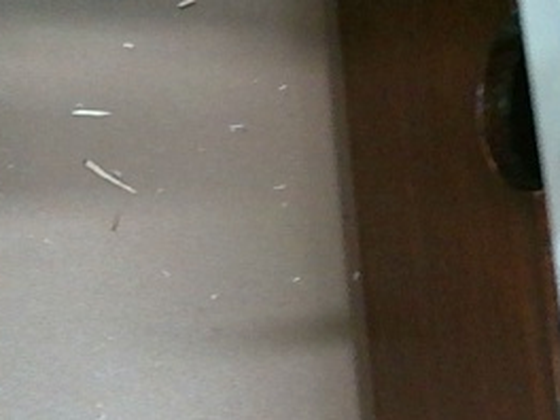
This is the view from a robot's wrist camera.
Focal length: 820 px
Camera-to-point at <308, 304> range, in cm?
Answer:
27.1
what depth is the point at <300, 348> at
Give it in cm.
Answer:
26.7
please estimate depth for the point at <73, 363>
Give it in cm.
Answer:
24.6
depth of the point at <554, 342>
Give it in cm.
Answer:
16.1
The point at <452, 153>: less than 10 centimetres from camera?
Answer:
No.
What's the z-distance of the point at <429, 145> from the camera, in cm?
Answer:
21.6
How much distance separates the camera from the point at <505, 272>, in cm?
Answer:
18.0
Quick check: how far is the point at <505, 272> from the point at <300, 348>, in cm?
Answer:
10.2
